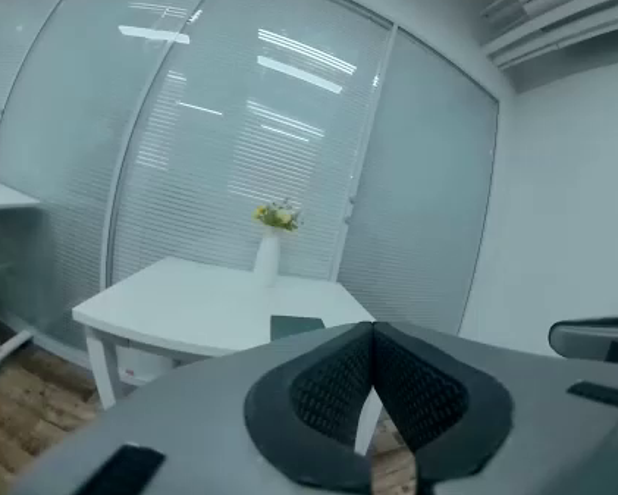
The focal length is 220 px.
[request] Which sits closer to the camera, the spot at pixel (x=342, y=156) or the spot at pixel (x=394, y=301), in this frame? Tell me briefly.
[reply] The spot at pixel (x=342, y=156) is closer to the camera.
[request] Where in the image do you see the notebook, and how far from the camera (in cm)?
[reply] (x=294, y=326), 56.4 centimeters
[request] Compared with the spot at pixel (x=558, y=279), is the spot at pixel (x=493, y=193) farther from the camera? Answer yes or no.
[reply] Yes
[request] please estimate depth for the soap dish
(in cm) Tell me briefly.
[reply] I don't see the soap dish anywhere in the frame.
